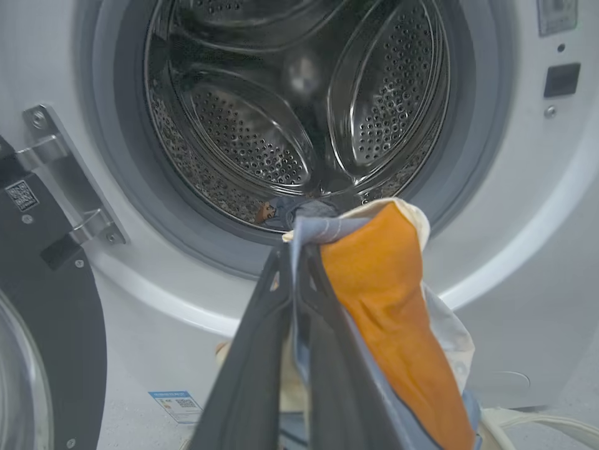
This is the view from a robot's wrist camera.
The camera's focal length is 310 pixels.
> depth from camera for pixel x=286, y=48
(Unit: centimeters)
48.7 cm
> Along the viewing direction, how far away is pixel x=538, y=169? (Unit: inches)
9.5 in
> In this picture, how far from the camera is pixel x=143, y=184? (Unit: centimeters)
27.6 cm
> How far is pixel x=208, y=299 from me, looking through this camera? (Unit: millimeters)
359 mm
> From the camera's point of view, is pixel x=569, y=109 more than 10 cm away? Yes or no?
Yes
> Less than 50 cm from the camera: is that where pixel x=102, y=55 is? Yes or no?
Yes
